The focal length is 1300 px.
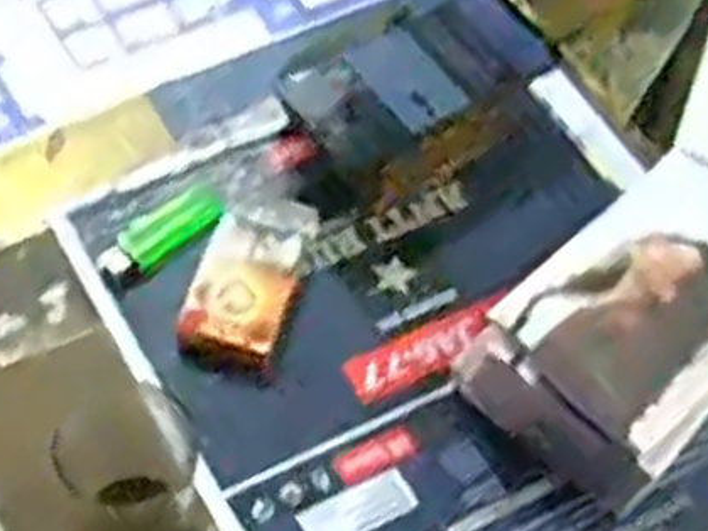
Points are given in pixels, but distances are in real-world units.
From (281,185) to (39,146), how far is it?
0.467ft

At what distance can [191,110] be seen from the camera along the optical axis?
0.81 meters

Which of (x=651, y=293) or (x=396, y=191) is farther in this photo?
(x=396, y=191)

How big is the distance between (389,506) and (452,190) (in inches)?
7.77

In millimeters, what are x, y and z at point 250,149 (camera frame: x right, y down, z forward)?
(-63, -69, 788)

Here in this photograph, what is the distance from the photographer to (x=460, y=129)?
764mm

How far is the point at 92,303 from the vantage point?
0.71m

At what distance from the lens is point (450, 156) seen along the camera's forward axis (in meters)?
0.76

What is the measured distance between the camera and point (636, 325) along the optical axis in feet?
2.19

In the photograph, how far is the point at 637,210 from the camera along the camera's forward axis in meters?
1.52

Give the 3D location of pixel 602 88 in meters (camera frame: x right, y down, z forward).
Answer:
(0.155, -0.110, 0.840)

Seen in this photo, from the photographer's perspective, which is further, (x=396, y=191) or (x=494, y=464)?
(x=396, y=191)

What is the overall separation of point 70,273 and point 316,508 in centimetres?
19.4

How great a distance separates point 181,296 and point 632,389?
0.25 m

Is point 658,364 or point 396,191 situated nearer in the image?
point 658,364

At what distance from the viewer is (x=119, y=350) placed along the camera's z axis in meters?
0.70

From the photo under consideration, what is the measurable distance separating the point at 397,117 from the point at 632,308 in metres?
0.18

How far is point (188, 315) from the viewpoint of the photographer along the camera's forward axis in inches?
27.74

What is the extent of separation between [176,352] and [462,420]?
16.0 centimetres

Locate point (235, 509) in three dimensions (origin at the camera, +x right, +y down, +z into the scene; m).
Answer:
(-0.061, 0.125, 0.655)

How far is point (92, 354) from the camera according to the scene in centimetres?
69.7
